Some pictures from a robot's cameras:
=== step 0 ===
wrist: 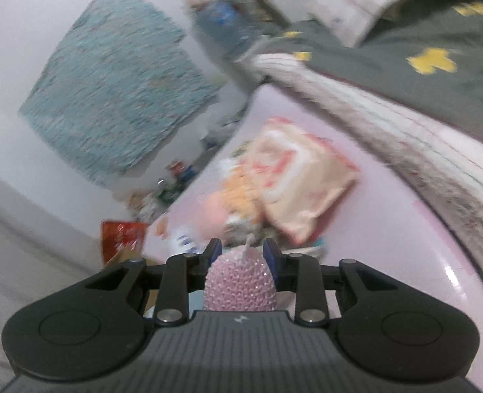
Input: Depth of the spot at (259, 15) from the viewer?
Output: Around 138.8 centimeters.
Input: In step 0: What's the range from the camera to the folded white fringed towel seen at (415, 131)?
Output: Around 20.3 centimeters.
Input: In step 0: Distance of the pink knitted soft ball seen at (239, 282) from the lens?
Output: Around 8.3 centimeters.
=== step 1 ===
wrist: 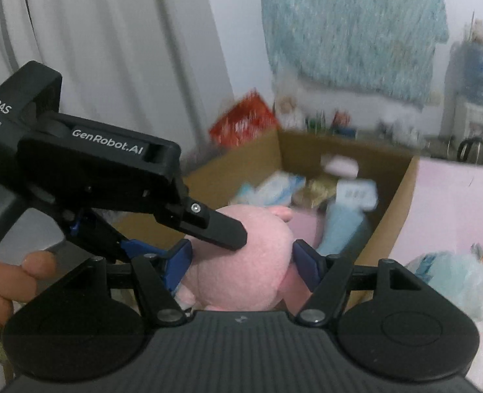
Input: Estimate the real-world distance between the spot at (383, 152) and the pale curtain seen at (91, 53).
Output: Around 138.4 centimeters.
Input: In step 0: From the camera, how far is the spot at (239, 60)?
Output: Around 146.4 centimeters.
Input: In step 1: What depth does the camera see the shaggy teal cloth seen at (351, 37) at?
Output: Around 136.3 centimeters.
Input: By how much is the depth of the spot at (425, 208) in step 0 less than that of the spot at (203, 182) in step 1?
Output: 24.5 centimeters.
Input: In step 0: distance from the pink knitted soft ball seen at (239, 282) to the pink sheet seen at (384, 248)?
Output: Around 20.7 centimeters.
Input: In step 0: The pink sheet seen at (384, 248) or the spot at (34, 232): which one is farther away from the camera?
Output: The spot at (34, 232).
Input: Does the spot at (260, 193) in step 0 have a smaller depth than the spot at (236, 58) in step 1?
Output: Yes.
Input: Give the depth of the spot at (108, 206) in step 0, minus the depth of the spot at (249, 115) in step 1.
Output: 38.6 centimeters.
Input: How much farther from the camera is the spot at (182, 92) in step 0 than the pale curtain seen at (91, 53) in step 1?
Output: 76.8 centimeters.
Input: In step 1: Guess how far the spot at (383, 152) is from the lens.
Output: Around 36.3 centimeters.
